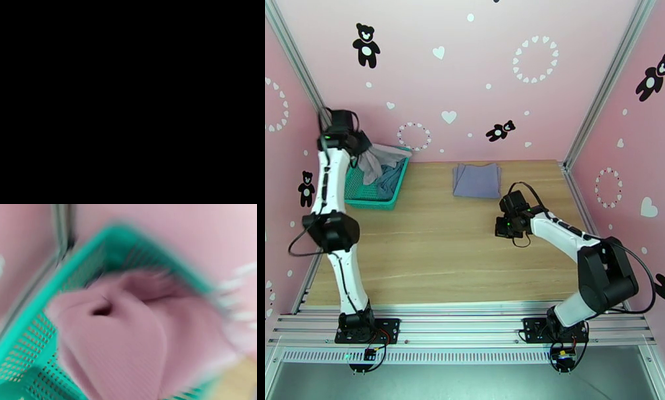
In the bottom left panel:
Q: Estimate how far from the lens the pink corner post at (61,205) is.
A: 29.6 cm
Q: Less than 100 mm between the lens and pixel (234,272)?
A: No
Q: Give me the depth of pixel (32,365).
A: 29.5 cm
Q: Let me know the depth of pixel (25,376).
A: 28.4 cm
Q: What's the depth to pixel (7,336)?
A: 21.8 cm
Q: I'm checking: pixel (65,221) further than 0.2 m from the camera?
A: Yes
